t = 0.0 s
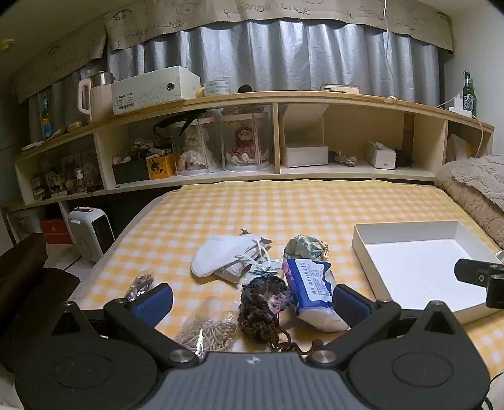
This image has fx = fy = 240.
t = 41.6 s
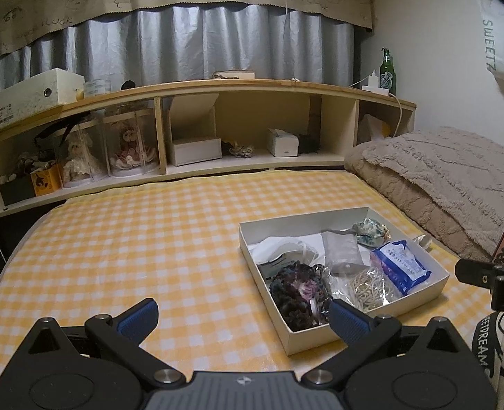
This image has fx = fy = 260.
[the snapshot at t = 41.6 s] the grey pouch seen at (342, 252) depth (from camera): 17.9 inches
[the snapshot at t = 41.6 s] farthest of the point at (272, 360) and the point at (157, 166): the point at (157, 166)
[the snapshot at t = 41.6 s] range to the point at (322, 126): 44.6 inches
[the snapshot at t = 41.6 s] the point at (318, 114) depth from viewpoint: 44.3 inches
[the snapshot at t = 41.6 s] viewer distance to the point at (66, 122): 26.2 inches
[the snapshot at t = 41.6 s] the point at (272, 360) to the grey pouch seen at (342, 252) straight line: 9.7 inches
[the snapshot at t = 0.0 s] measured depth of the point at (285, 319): 13.0 inches
